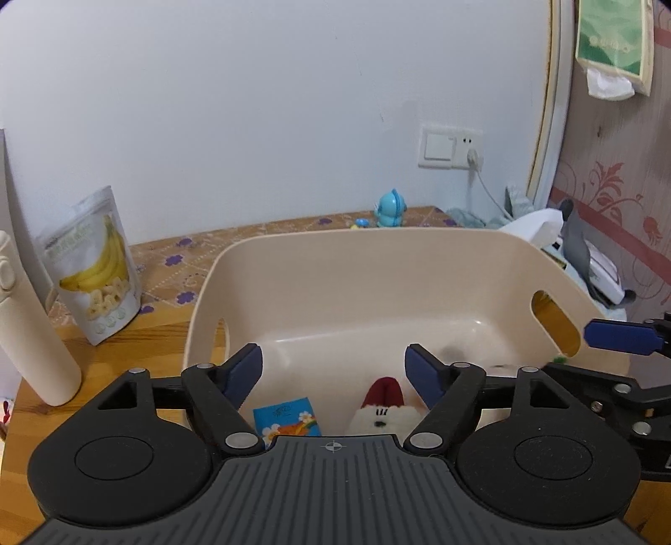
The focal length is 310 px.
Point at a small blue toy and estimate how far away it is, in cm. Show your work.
Location: (390, 208)
Edge pixels: (375, 208), (406, 208)
Size in pixels = 406 - 375 = 31 px
Real size ~ 5.1 cm
Depth = focal length * real size / size in pixels = 310 * 5.1 / 31 = 51.0 cm
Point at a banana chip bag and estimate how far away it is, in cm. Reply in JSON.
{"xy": [94, 264], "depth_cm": 27.4}
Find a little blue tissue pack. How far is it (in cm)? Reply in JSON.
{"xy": [287, 421], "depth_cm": 21.9}
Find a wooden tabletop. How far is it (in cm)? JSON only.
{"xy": [126, 352], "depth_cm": 28.7}
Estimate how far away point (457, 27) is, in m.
0.43
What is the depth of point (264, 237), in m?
0.26
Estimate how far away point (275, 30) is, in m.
0.37
